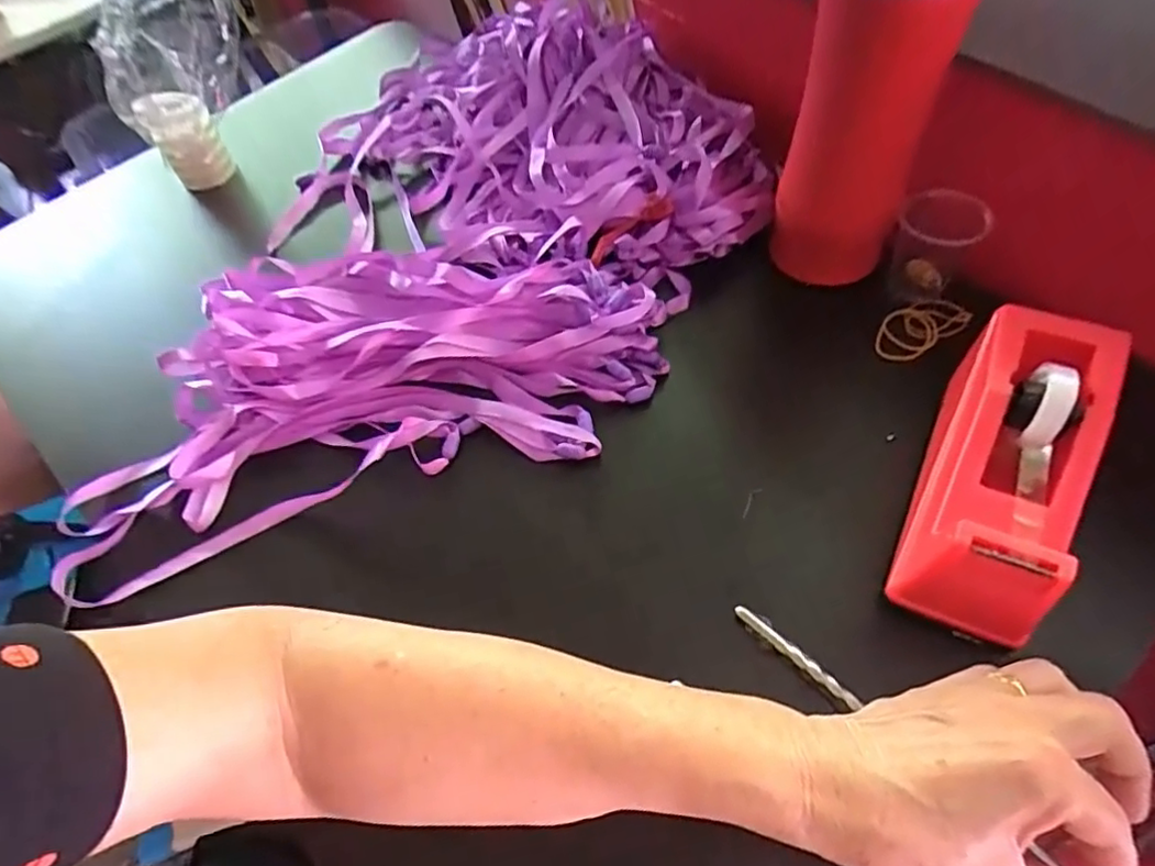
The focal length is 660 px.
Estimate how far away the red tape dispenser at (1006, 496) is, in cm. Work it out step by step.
Opposite edges: (1063, 316), (965, 635)
True size ≈ 15.6 cm
Size in pixels = √((1063 - 965)² + (635 - 316)²) = 334 px
Distance from the camera = focal length · true size / size in pixels = 660 · 15.6 / 334 = 30.8 cm
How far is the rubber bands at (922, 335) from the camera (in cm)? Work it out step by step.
Opposite edges: (875, 354), (957, 304)
True size ≈ 6.0 cm
Size in pixels = √((957 - 875)² + (354 - 304)²) = 96 px
Distance from the camera = focal length · true size / size in pixels = 660 · 6.0 / 96 = 41.2 cm
